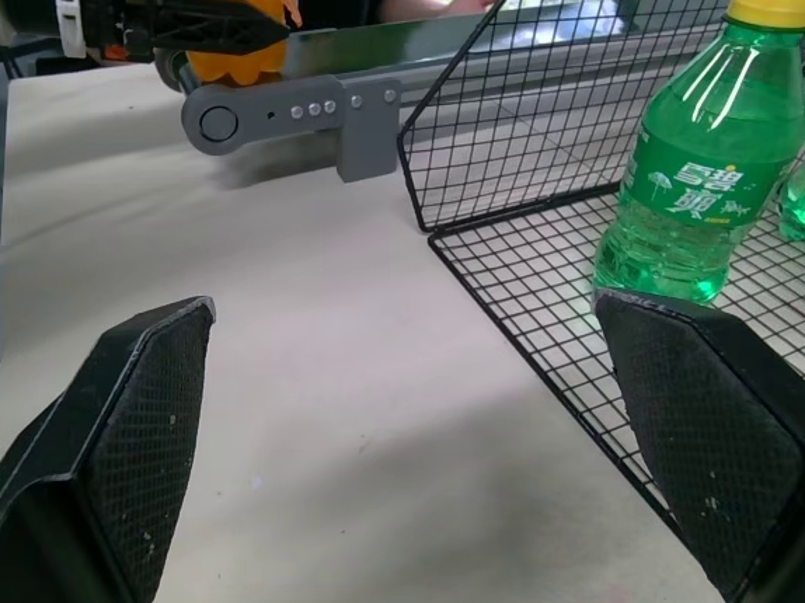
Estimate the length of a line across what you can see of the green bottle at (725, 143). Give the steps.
True size ~ 6.0 cm
Opposite edges: (649, 101), (780, 174)
Apparent size = sqrt((780 - 649)**2 + (174 - 101)**2) = 150 px
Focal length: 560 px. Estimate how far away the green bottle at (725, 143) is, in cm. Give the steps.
Depth = focal length * true size / apparent size = 560 * 6.0 / 150 = 22.4 cm
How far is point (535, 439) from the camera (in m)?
0.233
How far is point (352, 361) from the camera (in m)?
0.261
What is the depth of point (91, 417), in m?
0.062
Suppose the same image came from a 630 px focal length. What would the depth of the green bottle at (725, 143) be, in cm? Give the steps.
Depth = focal length * true size / apparent size = 630 * 6.0 / 150 = 25.2 cm
